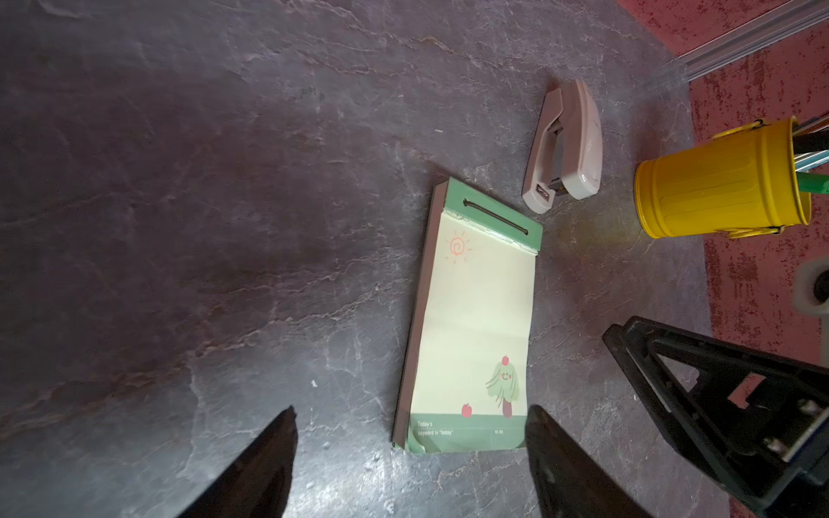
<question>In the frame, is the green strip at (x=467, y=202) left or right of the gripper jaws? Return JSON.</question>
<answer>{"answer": "right"}</answer>
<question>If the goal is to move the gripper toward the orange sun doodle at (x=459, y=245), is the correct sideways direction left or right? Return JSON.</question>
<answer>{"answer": "right"}</answer>
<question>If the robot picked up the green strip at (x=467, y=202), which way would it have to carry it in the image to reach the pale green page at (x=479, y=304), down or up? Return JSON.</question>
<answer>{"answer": "down"}</answer>
